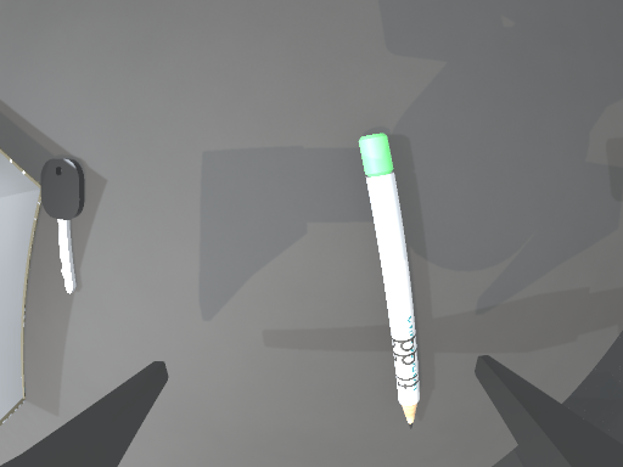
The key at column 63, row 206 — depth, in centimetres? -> approximately 10.3 cm
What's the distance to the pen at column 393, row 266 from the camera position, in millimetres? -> approximately 99 mm
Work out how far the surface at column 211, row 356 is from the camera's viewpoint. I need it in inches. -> approximately 4.7 in
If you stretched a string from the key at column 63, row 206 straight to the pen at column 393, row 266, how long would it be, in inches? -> approximately 5.0 in
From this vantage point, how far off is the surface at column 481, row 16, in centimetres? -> approximately 8.5 cm
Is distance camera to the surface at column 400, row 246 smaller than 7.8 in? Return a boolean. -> true
